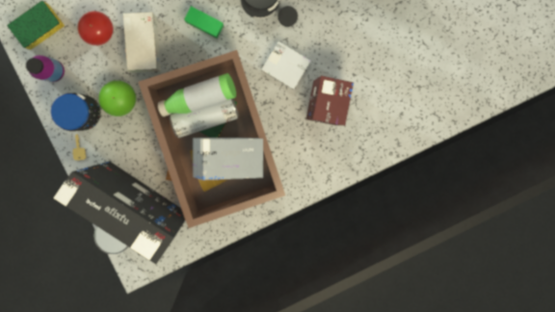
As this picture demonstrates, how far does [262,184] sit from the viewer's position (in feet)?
4.33

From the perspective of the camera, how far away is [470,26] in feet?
4.34

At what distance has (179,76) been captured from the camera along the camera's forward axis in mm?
1193

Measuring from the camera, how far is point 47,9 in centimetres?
124.3

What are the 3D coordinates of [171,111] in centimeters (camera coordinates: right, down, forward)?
(-20.8, -8.8, 120.0)

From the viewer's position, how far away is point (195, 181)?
1.31 metres

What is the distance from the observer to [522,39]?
1.33m

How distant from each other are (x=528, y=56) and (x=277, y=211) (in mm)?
649

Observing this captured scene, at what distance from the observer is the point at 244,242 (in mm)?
2057

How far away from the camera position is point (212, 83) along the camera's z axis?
116.9cm

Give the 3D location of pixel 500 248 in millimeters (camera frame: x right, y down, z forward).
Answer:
(768, 320, 2100)
